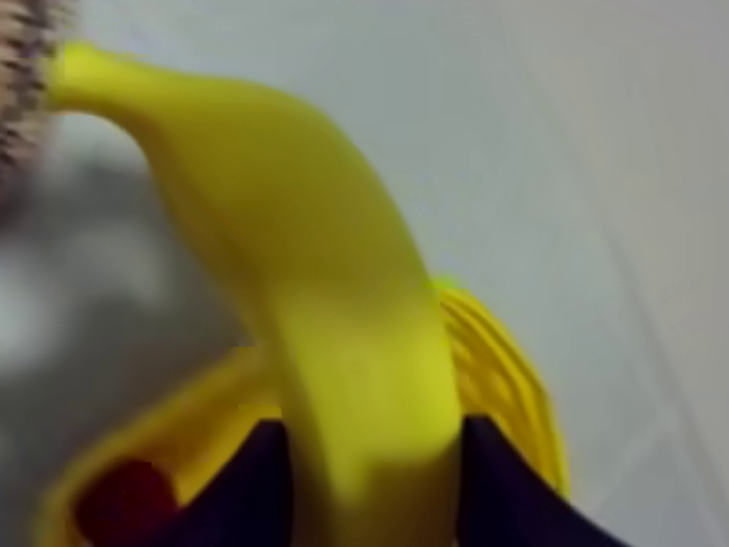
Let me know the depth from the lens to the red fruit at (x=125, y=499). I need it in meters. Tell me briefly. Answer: The depth of the red fruit at (x=125, y=499) is 0.280m.
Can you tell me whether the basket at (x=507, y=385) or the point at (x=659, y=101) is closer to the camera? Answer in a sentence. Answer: Comparing the basket at (x=507, y=385) with the point at (x=659, y=101), the nearer to the camera is the basket at (x=507, y=385).
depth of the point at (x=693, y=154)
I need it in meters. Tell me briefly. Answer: From the lens, the point at (x=693, y=154) is about 0.391m away.
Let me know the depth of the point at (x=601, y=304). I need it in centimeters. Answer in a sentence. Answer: The z-distance from the camera to the point at (x=601, y=304) is 45.8cm.
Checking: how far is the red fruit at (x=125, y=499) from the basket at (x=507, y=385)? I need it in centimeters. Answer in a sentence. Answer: The distance from the red fruit at (x=125, y=499) to the basket at (x=507, y=385) is 17.4cm.
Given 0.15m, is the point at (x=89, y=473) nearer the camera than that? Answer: No.
